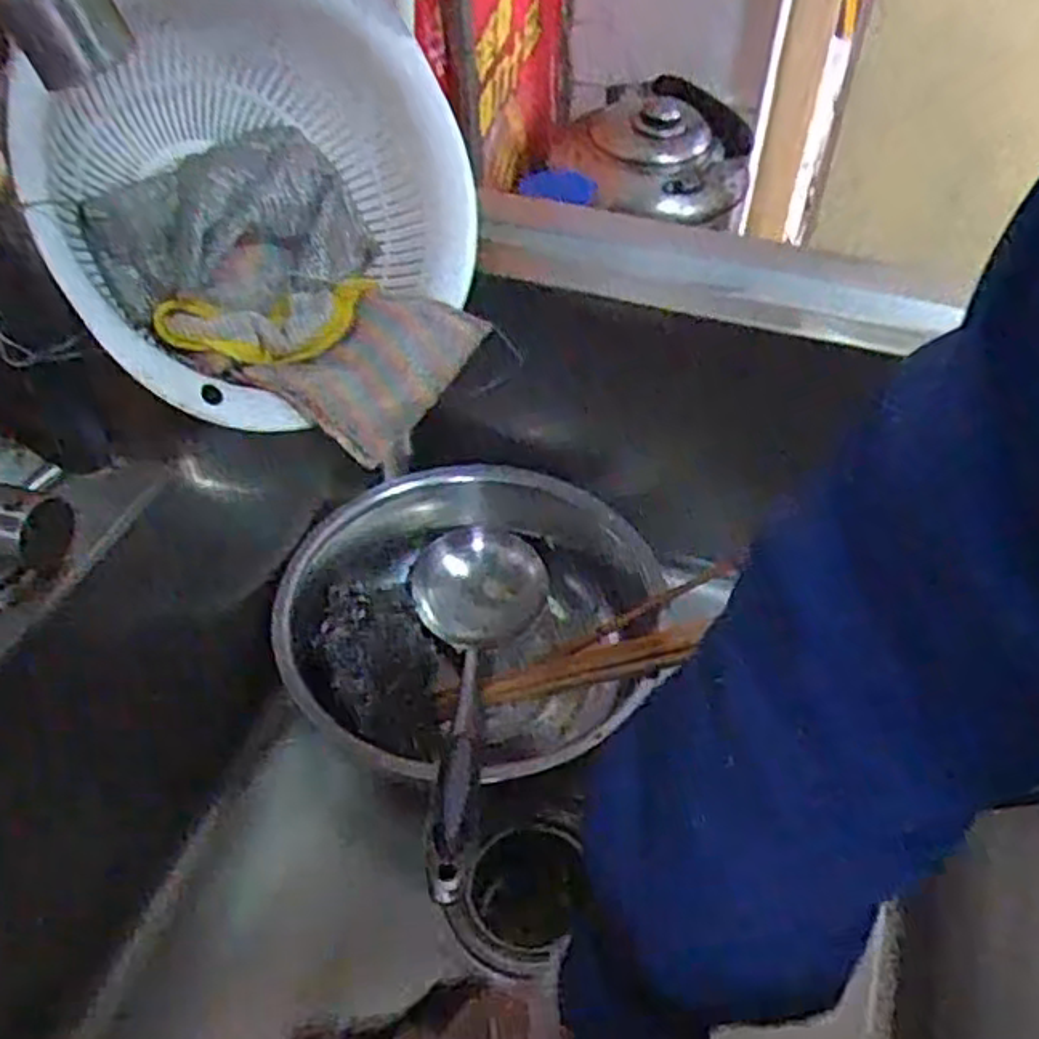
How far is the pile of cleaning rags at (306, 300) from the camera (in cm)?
49.2
